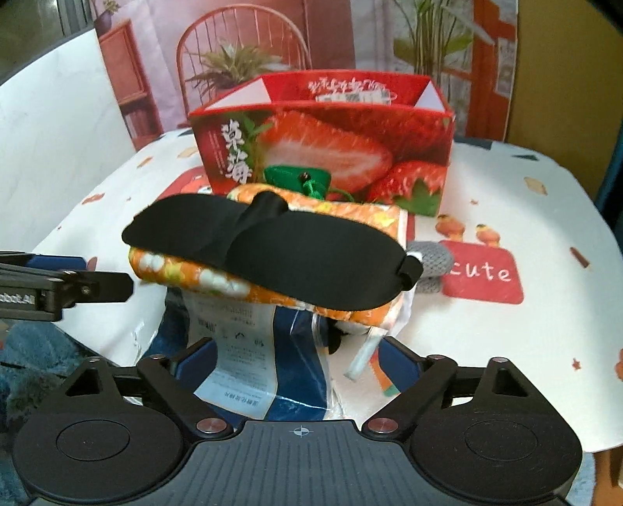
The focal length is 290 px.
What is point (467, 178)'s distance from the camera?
364 mm

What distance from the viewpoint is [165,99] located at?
752 millimetres

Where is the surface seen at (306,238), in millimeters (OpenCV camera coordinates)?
(4, -21, 182)

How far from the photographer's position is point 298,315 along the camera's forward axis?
0.183 metres

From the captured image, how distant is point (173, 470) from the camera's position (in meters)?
0.041

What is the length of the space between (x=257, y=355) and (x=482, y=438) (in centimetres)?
17.3

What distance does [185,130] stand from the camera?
26.11 inches

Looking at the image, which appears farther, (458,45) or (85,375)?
(458,45)

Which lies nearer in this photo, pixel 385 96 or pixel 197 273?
pixel 197 273

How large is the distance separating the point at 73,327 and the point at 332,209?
32.2 centimetres

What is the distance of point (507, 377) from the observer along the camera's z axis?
0.071 m

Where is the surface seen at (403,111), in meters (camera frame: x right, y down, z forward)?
(0.099, -0.151, 0.233)

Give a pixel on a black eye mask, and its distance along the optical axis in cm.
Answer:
(273, 249), 17.4 cm

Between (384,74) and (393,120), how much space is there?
0.224 m

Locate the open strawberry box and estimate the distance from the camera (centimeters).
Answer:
[323, 144], 29.0 centimeters

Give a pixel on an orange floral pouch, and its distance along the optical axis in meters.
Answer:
(218, 280), 0.174 meters

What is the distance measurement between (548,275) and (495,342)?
12.4 centimetres

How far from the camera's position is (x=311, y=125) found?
27.7 cm

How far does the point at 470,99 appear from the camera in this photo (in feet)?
1.665

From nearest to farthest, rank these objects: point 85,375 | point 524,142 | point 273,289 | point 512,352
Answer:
1. point 85,375
2. point 273,289
3. point 512,352
4. point 524,142
